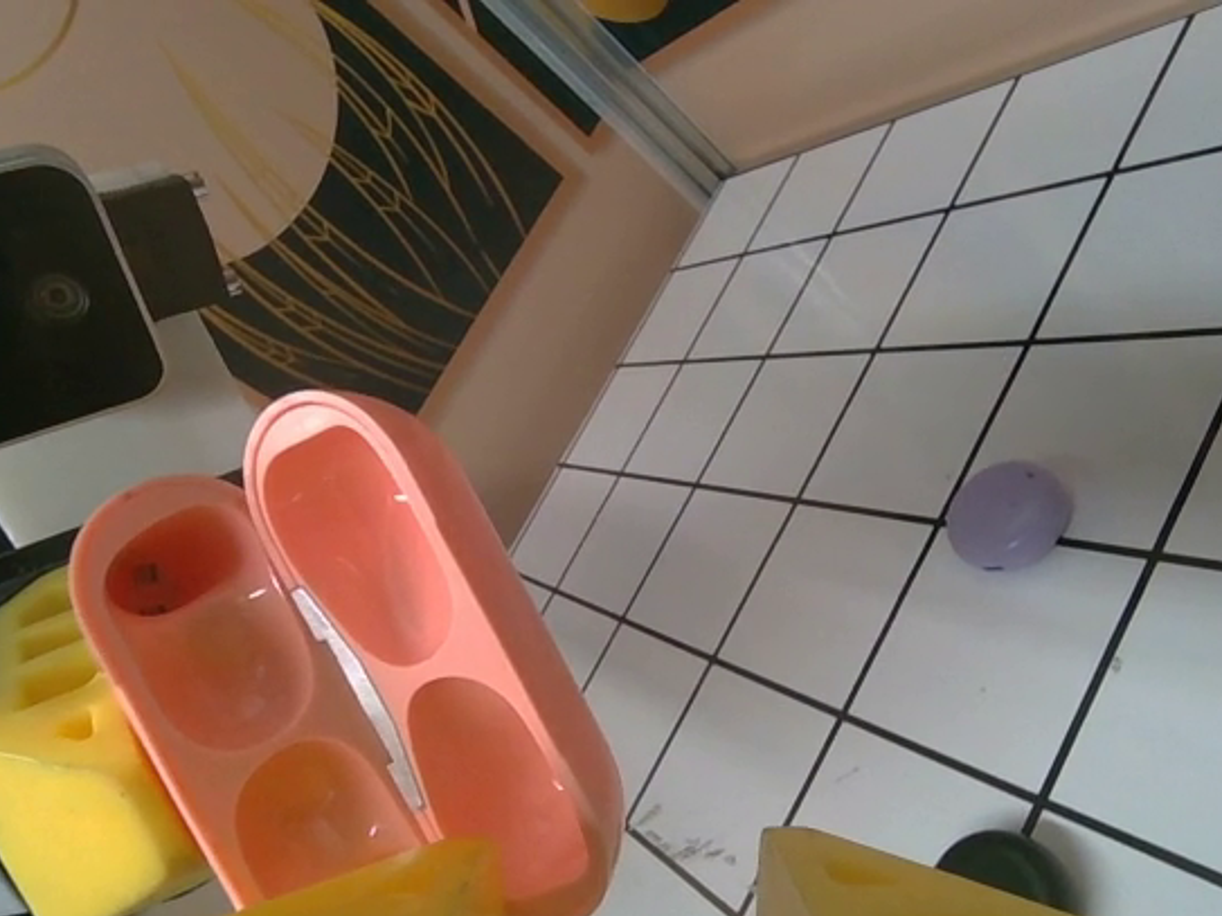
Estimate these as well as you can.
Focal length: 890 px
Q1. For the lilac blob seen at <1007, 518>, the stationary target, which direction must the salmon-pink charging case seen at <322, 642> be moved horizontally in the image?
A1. right

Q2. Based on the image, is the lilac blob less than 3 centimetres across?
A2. no

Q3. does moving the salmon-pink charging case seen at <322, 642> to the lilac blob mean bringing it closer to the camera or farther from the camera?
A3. farther

